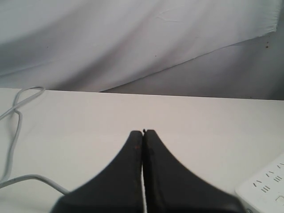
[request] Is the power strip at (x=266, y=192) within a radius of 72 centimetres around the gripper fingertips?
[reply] yes
